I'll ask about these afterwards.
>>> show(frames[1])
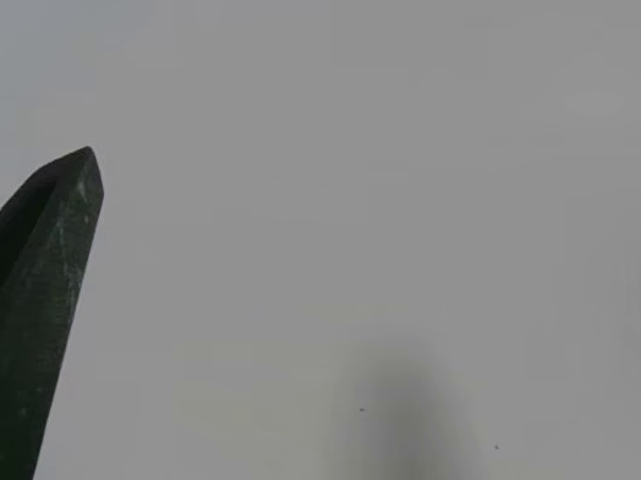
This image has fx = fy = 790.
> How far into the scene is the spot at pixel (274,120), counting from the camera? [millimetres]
Approx. 273 millimeters
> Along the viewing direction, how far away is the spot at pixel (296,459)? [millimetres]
Approx. 189 millimeters
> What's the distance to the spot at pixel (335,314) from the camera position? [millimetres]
Approx. 217 millimeters
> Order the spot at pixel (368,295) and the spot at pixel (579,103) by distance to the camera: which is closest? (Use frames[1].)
The spot at pixel (368,295)
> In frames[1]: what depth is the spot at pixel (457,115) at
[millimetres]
Approx. 271 millimeters
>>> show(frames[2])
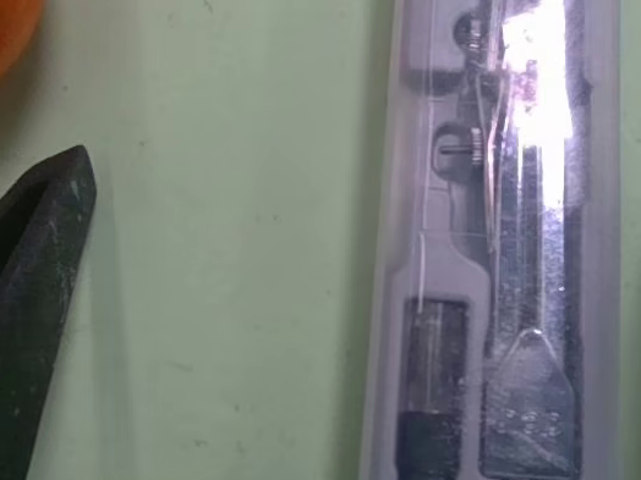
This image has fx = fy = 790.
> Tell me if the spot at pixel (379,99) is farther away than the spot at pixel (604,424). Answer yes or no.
Yes
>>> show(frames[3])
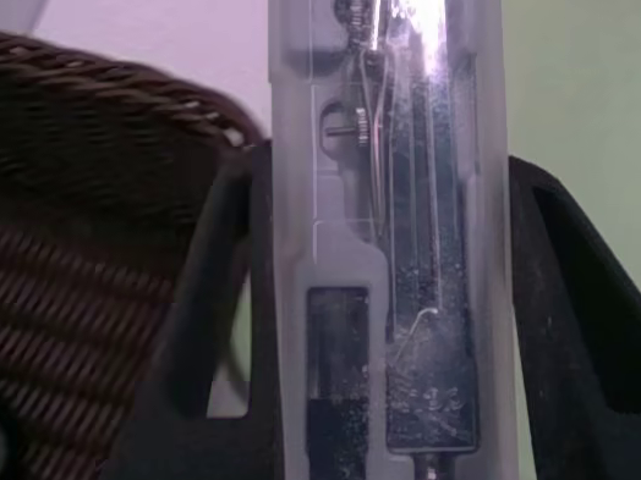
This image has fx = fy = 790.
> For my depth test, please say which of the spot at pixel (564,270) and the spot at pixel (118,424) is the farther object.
The spot at pixel (118,424)
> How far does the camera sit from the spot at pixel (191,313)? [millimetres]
Approx. 125 millimeters
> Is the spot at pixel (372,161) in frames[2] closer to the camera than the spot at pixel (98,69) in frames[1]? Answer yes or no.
Yes
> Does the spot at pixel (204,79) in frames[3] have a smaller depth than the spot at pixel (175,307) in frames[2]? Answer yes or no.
No
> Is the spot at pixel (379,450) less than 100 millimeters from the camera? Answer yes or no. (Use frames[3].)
No
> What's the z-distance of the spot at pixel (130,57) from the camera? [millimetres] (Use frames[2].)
Approx. 137 millimeters
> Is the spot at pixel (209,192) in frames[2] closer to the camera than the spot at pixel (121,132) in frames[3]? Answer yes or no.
Yes
